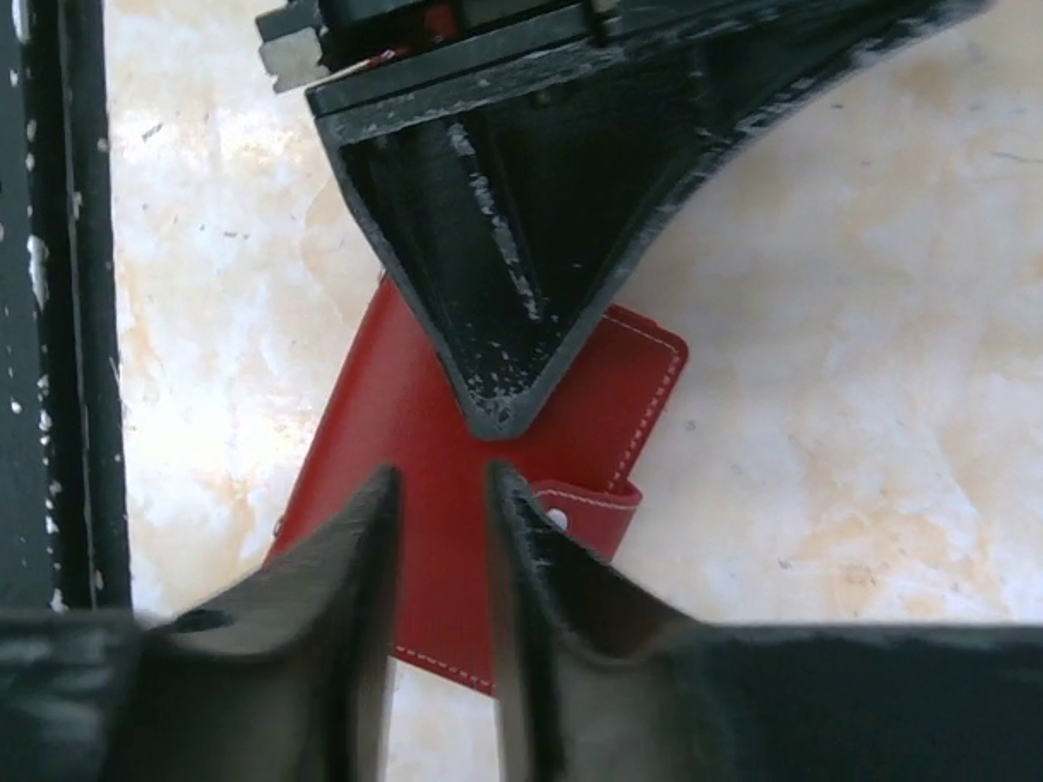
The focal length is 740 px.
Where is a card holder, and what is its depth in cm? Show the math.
Pixel: (394, 421)
Edges: (328, 408), (624, 529)
Apparent size = sqrt((624 - 328)^2 + (529 - 408)^2) = 320 px
True size: about 7.8 cm
Depth = focal length * true size / apparent size = 740 * 7.8 / 320 = 18.0 cm
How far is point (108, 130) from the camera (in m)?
0.189
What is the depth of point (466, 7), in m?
0.107
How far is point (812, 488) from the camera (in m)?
0.207
